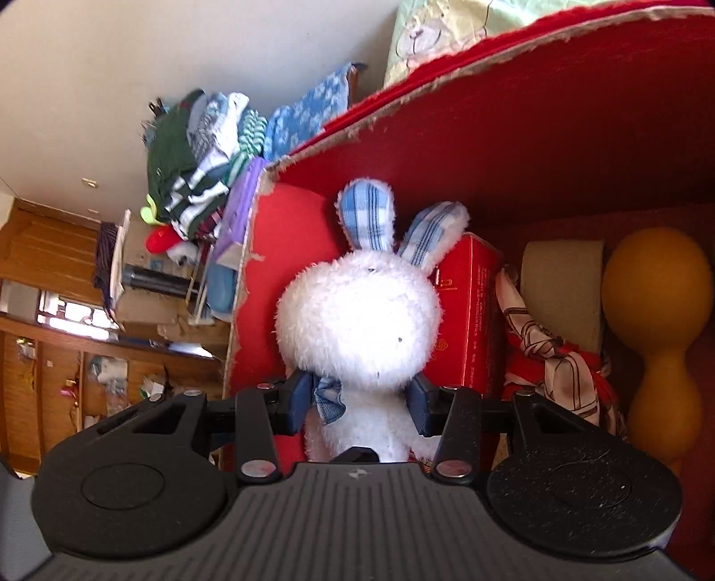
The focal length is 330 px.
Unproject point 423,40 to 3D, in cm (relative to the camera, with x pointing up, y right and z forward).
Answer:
(28.5, 7.3, 29.8)

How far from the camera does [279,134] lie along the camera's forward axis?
1.829 feet

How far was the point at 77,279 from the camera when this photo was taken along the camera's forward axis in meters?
1.398

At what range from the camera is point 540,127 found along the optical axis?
97mm

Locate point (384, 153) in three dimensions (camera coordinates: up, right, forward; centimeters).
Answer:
(5.9, 1.1, 13.7)

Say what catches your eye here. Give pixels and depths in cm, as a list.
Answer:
- white plush rabbit (360, 321): 12.3 cm
- red box (513, 133): 10.5 cm

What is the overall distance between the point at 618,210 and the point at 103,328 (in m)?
3.727

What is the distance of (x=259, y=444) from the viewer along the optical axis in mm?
64

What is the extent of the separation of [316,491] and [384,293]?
8.1cm

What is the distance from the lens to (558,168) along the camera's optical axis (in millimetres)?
117

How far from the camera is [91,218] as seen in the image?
1.700 meters

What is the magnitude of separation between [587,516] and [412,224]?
155 millimetres

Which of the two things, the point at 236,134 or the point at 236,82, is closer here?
the point at 236,134

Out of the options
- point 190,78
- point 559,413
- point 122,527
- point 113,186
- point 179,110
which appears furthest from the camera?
point 113,186

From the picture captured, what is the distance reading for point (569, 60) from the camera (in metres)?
0.064

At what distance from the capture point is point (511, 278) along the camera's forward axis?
15.7 cm

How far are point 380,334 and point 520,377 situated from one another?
7.2cm

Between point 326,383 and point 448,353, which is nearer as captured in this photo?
point 326,383
